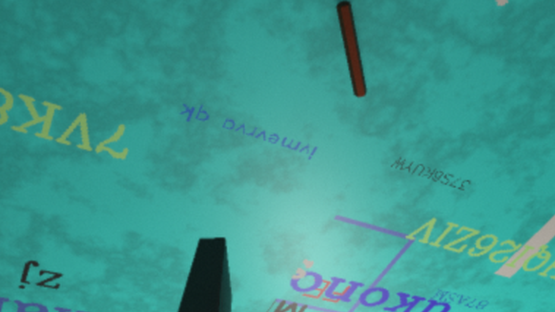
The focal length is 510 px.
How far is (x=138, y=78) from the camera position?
21.8 centimetres

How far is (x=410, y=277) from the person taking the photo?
12.71 inches

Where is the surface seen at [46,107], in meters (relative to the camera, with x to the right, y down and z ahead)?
(-0.100, -0.021, 0.224)

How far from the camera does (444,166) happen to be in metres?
0.266

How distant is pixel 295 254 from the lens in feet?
0.982

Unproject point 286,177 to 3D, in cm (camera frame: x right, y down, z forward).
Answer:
(0.5, 1.1, 26.1)

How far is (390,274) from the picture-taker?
0.319 meters

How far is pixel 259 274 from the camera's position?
30.8 centimetres

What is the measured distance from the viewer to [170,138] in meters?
0.240

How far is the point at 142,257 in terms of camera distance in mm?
290

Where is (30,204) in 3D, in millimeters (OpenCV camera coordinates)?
(-122, 24, 258)

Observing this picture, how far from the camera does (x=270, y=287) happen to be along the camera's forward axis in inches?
12.48
